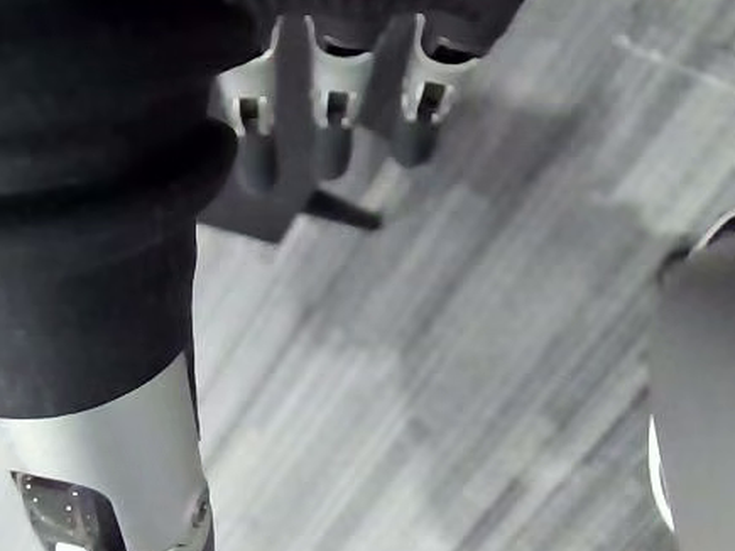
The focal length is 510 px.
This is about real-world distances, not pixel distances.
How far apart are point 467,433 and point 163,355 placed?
1.980ft

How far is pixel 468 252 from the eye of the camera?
25.03 inches

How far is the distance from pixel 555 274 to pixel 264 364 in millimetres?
422

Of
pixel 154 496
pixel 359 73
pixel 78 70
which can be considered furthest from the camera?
pixel 359 73

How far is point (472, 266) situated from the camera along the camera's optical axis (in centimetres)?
63.3

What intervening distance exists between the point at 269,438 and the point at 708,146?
64.6 centimetres

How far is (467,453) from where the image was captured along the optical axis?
2.039 ft

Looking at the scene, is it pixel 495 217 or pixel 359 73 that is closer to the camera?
pixel 359 73

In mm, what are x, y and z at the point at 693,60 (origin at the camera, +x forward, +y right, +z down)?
(535, 336, -223)

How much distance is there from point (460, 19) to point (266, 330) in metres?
0.72

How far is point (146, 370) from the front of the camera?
0.06 m

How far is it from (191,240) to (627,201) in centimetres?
58.7

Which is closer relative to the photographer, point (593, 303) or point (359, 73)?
point (359, 73)

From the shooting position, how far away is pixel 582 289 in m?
0.58

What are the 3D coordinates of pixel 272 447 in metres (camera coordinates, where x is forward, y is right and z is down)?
(0.735, -0.137, 0.247)

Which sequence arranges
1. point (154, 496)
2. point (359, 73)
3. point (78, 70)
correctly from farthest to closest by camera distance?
point (359, 73) → point (154, 496) → point (78, 70)

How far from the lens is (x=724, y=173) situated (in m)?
0.53

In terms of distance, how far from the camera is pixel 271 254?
2.506ft

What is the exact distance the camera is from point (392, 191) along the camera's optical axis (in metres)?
0.68

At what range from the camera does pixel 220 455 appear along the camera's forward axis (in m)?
0.77

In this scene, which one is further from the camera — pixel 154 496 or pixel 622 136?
pixel 622 136

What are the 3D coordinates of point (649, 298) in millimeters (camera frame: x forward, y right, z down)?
(552, 295, 23)

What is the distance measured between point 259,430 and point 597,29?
0.68m
